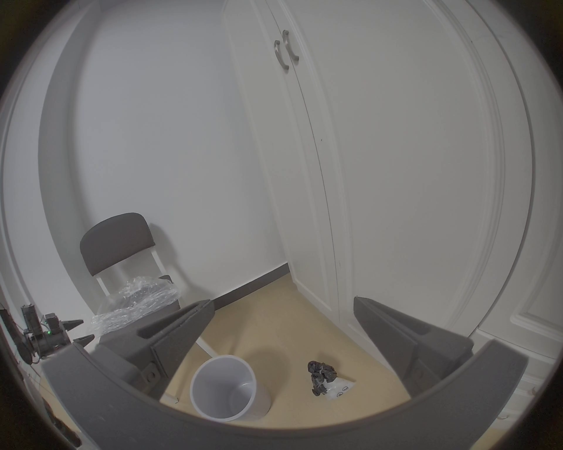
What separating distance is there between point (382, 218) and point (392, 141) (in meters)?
0.14

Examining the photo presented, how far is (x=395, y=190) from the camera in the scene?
21.8 cm

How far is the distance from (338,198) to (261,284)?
2.970ft

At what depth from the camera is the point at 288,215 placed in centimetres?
61.6

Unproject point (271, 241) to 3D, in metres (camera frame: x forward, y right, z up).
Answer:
(1.028, -0.067, -0.101)

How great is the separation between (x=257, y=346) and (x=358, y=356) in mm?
479

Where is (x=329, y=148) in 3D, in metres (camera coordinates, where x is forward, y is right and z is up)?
(0.306, 0.107, 0.172)

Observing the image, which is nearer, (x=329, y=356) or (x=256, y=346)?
(x=329, y=356)

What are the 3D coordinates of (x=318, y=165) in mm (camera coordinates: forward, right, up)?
(359, 95, 152)

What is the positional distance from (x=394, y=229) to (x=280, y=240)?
2.772 feet

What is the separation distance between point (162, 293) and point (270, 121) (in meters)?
0.71

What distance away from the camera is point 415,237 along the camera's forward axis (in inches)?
8.28

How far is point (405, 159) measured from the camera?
0.18m

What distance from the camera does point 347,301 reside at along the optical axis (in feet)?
1.53

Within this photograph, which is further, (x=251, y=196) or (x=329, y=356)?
(x=251, y=196)

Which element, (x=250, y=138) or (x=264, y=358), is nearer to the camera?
(x=264, y=358)

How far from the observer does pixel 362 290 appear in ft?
1.25

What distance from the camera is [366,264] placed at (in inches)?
13.40

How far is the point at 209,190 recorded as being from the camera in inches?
30.70

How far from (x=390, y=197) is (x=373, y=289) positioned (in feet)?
0.82

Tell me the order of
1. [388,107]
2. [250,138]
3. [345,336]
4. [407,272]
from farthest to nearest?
1. [250,138]
2. [345,336]
3. [407,272]
4. [388,107]

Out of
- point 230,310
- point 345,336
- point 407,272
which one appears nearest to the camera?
point 407,272

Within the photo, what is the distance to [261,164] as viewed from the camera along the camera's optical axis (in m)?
0.66
